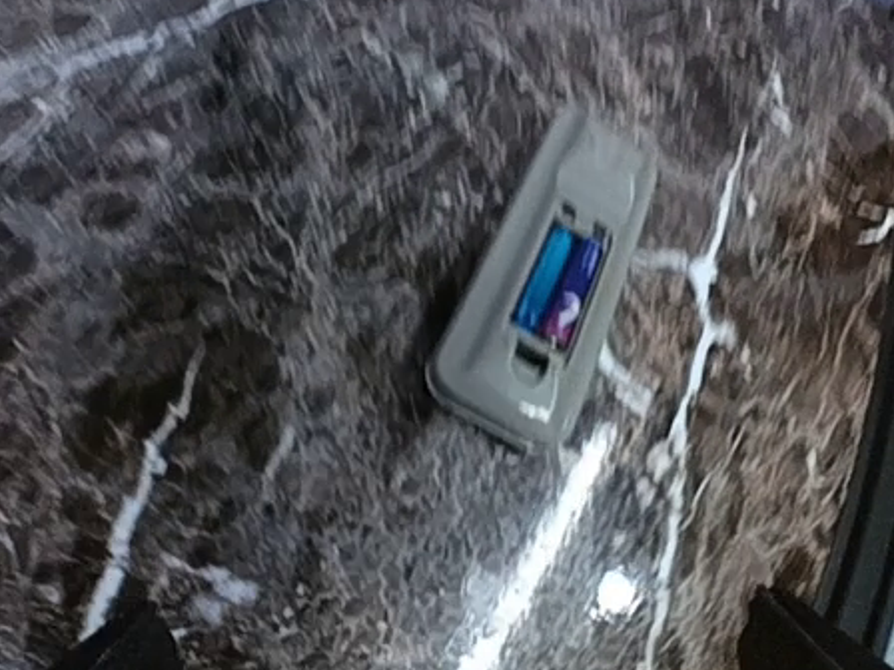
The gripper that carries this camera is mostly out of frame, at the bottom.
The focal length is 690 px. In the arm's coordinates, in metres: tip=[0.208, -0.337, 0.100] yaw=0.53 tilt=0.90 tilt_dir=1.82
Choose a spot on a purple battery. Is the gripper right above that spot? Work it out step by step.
Purple battery: pixel (557, 328)
Going straight down, the gripper lands at: (345, 609)
Gap right in the image ≈ 0.060 m
Gap up in the image ≈ 0.085 m
Image right, in the arm's axes = (cos(yaw), sin(yaw)) = (cos(0.53), sin(0.53)) = (0.863, 0.506)
Image up, in the arm's axes = (-sin(yaw), cos(yaw)) = (-0.506, 0.863)
Move = gap right · image right + gap up · image up = 0.060 · (0.863, 0.506) + 0.085 · (-0.506, 0.863) = (0.009, 0.104) m
Target = tip + move = (0.208, -0.337) + (0.009, 0.104) = (0.217, -0.233) m
Length of the move = √(0.009² + 0.104²) = 0.104 m
Lined up (within 0.02 m)? 0.104 ≥ 0.02, so no
